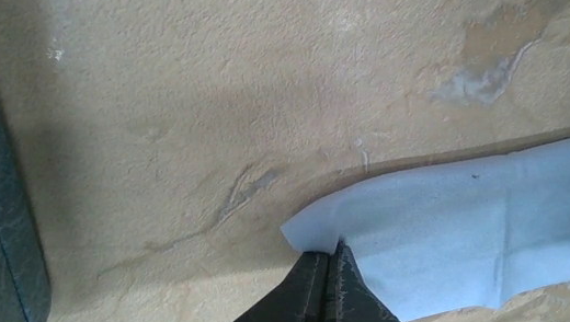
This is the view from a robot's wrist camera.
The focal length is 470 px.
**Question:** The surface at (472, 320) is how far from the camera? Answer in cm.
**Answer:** The surface at (472, 320) appears at a camera distance of 17.9 cm.

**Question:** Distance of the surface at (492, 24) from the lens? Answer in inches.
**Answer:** The depth of the surface at (492, 24) is 4.4 in.

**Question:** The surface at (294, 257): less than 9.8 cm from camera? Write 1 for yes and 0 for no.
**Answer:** 0

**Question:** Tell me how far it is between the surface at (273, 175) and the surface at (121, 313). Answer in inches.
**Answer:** Measured in 3D, the distance from the surface at (273, 175) to the surface at (121, 313) is 2.8 in.

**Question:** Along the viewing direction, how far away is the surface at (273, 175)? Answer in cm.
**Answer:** Measured from the camera, the surface at (273, 175) is 13.2 cm away.

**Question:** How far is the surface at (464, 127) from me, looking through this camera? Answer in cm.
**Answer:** Along the camera's viewing axis, the surface at (464, 127) is 12.9 cm out.

